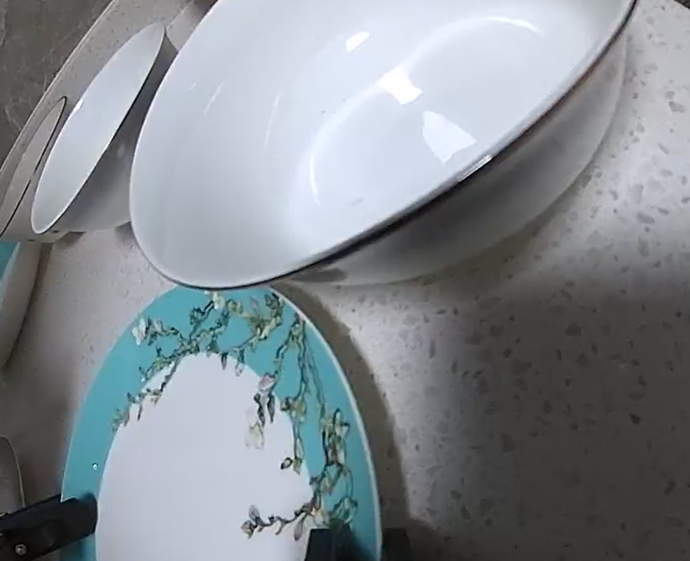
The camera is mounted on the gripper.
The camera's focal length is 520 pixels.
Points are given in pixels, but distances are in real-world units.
Q1. Give an estimate of the distance between point column 377, row 348 and point column 418, row 403.
A1. The direct distance between point column 377, row 348 and point column 418, row 403 works out to 0.8 inches.

Q2. Depth estimate for point column 117, row 174, please.
A2. The photo places point column 117, row 174 at a depth of 7.9 inches.

Q3. Which is nearest the camera out of point column 493, row 455 and point column 127, row 28?
A3. Looking at point column 493, row 455 and point column 127, row 28, what sits nearer the lens is point column 493, row 455.

